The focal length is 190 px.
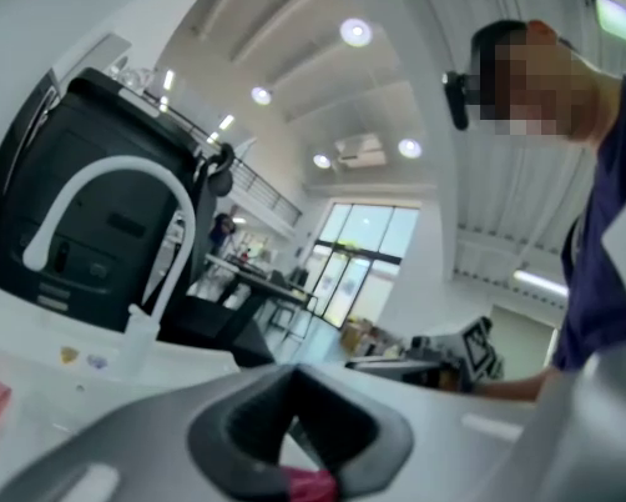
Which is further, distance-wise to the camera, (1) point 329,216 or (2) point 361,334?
(1) point 329,216

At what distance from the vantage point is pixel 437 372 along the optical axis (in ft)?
0.564

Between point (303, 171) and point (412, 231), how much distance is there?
4086mm

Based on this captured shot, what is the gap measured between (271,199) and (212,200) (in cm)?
559.0

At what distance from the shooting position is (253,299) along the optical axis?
0.543 metres

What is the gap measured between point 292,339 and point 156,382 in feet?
7.776

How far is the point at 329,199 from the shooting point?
6.711 metres

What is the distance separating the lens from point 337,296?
5191mm

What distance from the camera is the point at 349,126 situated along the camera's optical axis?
15.323ft

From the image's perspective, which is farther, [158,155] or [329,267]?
[329,267]

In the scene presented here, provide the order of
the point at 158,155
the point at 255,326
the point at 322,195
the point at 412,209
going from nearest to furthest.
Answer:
the point at 158,155 < the point at 255,326 < the point at 412,209 < the point at 322,195

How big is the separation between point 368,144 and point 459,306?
445.5 cm

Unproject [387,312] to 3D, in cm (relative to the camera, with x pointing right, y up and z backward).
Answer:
(170.9, -137.0, -401.9)

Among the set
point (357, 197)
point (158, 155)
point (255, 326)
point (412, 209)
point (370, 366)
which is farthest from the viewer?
point (357, 197)

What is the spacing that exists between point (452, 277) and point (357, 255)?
253.7 cm

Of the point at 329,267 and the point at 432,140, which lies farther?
the point at 329,267

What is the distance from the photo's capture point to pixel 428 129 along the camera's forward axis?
1.291 meters

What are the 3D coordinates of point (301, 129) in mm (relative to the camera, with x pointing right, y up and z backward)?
(-294, 3760, -5341)

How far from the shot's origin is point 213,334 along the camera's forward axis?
0.569m

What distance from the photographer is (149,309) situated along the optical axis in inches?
19.54

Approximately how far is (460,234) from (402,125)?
9.765 feet

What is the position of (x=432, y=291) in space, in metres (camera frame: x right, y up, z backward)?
(2.620, -0.828, -3.741)

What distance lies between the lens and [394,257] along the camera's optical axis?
4796 millimetres
